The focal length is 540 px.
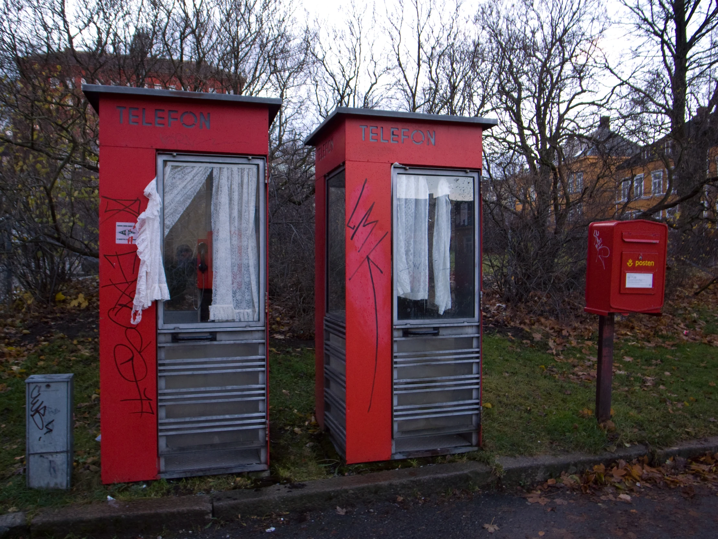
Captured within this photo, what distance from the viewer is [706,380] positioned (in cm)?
652

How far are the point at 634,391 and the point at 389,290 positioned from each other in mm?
3522

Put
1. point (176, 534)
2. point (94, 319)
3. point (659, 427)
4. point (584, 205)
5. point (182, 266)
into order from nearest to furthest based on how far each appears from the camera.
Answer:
point (176, 534)
point (182, 266)
point (659, 427)
point (94, 319)
point (584, 205)

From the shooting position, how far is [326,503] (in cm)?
379

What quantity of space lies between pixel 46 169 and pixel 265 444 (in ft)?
19.5

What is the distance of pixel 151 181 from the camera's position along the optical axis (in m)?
3.83

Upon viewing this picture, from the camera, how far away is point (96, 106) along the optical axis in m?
3.93

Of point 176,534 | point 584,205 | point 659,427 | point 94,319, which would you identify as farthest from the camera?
point 584,205

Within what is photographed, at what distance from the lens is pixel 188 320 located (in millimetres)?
4125

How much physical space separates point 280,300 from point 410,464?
14.8 ft

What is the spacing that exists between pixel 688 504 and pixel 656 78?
9.50 metres

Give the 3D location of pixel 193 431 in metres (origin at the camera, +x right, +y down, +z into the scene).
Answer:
(-1.21, 1.18, 3.96)

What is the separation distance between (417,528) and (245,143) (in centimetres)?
293

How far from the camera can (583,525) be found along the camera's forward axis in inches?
142

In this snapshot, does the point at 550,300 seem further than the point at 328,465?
Yes

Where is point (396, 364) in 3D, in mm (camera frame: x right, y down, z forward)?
(301, 752, 4316)

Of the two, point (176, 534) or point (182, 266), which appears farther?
point (182, 266)

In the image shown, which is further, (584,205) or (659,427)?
(584,205)

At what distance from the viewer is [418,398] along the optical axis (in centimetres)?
444

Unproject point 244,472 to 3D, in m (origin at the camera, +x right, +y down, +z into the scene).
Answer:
(-0.85, 1.51, 4.04)

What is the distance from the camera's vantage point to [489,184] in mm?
10477

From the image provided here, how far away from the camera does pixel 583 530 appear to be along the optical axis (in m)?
3.55

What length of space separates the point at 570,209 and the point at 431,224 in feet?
20.8
